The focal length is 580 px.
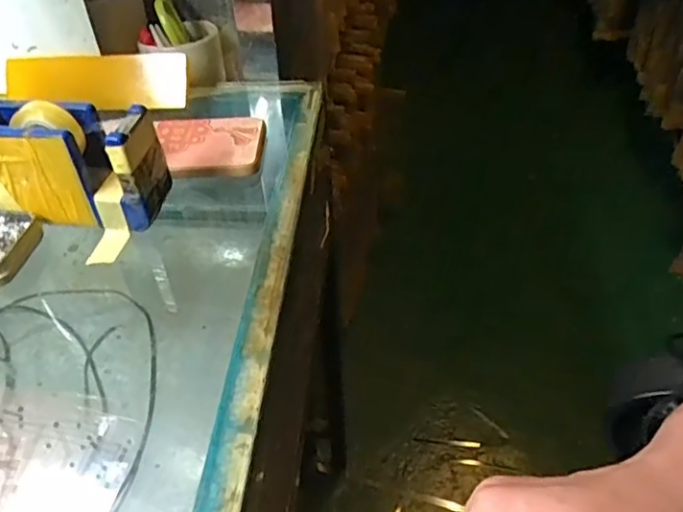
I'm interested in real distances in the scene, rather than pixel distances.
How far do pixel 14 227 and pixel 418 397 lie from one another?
1259mm

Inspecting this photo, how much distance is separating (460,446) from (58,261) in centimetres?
84.2

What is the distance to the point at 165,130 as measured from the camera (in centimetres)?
50.0

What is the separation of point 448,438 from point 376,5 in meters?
1.140

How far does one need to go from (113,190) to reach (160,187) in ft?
0.116

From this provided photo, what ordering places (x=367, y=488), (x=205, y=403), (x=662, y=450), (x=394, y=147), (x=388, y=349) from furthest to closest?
1. (x=394, y=147)
2. (x=388, y=349)
3. (x=367, y=488)
4. (x=205, y=403)
5. (x=662, y=450)

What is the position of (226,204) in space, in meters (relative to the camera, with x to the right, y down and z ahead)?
(-0.140, -0.062, 0.696)

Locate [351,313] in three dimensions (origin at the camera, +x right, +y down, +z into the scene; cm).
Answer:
(2.1, 14.5, 148.9)

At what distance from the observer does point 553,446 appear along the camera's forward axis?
115.0cm

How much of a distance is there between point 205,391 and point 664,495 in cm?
37.0

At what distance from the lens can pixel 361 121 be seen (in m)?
1.183

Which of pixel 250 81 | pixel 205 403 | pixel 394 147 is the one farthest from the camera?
pixel 394 147

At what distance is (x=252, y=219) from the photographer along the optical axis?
691 mm

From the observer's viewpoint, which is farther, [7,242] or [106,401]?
[106,401]

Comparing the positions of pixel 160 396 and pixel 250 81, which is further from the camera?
pixel 250 81

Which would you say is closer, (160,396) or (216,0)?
(160,396)

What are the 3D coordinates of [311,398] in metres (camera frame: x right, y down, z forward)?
(-0.059, 0.266, 1.083)

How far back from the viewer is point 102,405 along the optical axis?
508 millimetres

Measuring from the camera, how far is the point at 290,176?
1.539 ft

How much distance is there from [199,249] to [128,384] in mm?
194

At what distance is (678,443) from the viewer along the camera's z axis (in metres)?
0.265

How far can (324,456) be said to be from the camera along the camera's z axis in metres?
1.155

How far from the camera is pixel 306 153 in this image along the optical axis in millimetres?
493
